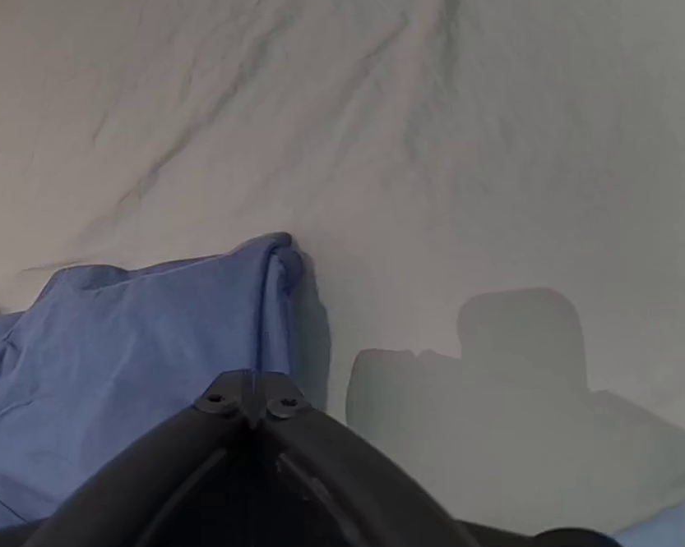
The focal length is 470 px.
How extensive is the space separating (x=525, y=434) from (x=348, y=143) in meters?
0.17

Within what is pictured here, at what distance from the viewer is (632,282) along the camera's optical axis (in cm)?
18.5

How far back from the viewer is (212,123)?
290 mm

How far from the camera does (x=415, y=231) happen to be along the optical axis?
224mm

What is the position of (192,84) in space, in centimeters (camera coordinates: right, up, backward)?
(-10.9, 13.9, -31.2)

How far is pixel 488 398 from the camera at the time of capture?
0.19m

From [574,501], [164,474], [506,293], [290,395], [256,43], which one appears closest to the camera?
[164,474]

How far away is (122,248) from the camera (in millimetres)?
277

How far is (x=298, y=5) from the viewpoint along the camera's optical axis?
1.012ft

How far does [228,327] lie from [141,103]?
0.694 ft

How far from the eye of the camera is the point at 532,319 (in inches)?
7.65

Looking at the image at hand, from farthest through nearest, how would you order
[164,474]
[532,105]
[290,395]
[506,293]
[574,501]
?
[532,105], [506,293], [574,501], [290,395], [164,474]

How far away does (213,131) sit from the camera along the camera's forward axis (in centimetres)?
28.8

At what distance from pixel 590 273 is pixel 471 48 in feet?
0.48

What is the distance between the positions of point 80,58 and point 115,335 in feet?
1.06

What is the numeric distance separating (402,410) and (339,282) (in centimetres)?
6.7

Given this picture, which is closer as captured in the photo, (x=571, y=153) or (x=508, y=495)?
(x=508, y=495)

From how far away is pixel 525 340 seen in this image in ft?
0.63

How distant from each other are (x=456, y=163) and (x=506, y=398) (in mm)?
115

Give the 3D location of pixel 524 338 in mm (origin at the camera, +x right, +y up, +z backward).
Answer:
(78, -30, -193)

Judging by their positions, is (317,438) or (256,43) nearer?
(317,438)

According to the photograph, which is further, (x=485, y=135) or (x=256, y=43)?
(x=256, y=43)

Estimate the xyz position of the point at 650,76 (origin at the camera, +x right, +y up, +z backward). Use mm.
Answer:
(175, 95, -209)
